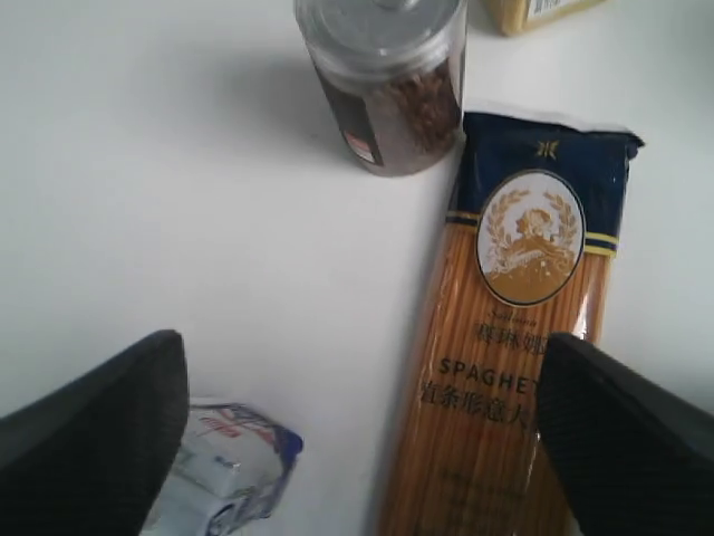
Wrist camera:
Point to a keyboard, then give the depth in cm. not in this picture
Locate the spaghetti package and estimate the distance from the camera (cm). [509, 335], 26.5cm
